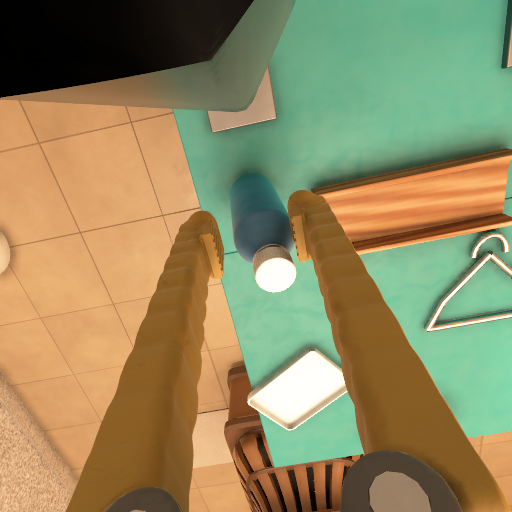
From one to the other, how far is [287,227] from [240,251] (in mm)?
42

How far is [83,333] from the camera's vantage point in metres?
1.365

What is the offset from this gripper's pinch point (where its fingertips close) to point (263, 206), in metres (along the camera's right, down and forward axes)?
(0.007, -0.020, 0.020)

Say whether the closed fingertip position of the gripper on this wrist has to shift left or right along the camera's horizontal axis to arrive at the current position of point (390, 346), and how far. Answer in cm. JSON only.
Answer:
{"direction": "right", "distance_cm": 3.7}

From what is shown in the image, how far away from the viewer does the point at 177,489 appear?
7.7 cm

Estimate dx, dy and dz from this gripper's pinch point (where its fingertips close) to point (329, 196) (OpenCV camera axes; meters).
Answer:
(0.079, -0.044, 0.103)

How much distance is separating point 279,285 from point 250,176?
157mm

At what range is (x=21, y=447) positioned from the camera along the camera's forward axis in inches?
58.31

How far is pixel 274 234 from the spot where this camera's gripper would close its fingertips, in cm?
1.5

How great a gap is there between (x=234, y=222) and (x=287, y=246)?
53 mm

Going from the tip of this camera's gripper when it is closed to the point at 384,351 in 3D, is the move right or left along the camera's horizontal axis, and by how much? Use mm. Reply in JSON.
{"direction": "right", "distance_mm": 35}

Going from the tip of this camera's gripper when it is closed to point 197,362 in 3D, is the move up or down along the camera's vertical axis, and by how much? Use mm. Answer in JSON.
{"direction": "down", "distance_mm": 61}

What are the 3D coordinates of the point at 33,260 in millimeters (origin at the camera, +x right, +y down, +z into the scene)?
(-856, 17, 1219)

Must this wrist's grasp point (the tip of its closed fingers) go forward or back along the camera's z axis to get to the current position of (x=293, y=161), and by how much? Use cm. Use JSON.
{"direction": "forward", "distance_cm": 11.9}

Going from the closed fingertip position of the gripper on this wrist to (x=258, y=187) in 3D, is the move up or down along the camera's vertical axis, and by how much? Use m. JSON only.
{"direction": "up", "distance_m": 0.045}

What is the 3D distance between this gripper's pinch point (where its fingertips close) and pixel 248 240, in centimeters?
1.2

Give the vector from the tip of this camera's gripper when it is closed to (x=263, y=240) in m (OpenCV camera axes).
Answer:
(0.006, 0.008, -0.001)

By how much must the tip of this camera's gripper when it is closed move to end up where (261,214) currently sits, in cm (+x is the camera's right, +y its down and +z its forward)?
(0.5, -1.3, 1.2)

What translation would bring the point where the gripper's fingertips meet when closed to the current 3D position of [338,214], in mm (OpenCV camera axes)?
(97, -29, 138)

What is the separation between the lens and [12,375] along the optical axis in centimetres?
145.2
